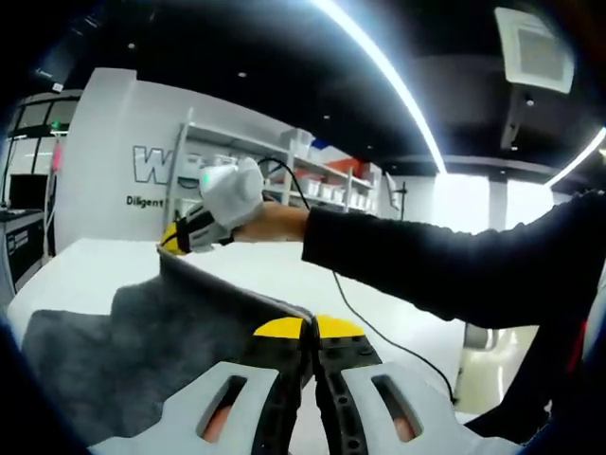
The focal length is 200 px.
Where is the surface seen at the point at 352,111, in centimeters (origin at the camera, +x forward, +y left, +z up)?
(286.8, -75.8, 190.0)

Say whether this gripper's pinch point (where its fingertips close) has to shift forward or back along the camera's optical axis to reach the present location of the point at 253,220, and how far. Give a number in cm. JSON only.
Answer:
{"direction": "forward", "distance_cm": 14.7}

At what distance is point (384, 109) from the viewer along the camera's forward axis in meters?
2.68

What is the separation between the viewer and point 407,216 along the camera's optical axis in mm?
5437

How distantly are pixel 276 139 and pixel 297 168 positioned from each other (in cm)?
64.5

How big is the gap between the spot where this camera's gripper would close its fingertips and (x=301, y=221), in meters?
0.18

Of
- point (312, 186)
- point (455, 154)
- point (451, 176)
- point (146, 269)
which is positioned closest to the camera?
point (146, 269)

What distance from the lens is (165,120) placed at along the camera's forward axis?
6.100ft

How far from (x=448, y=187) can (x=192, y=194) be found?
6.06m

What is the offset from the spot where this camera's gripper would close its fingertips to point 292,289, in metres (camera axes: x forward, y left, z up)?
(0.430, 0.039, -0.129)

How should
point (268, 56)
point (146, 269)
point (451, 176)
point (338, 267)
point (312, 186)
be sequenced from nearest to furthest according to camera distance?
1. point (338, 267)
2. point (146, 269)
3. point (268, 56)
4. point (312, 186)
5. point (451, 176)

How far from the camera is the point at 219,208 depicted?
0.21 m

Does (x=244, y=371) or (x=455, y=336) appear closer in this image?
(x=244, y=371)

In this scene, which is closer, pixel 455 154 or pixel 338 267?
pixel 338 267

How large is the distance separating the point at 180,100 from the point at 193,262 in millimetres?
2601

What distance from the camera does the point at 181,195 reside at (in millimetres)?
2226

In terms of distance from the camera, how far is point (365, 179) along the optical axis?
16.180ft

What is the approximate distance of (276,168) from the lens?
3.27 m

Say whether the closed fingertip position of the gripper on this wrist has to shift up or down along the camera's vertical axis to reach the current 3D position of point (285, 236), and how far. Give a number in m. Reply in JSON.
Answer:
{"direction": "up", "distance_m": 0.036}

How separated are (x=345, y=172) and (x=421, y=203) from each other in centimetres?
257.8

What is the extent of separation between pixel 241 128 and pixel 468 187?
5697 mm

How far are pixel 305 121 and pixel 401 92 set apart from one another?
1.89m

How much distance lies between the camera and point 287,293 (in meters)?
0.52

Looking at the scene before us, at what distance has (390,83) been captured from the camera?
2039 mm

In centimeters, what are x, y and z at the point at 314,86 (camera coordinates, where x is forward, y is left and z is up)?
(229.4, -11.1, 193.4)

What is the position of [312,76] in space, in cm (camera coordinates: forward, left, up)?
(207.8, -8.0, 195.0)

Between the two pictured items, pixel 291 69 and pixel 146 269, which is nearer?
pixel 146 269
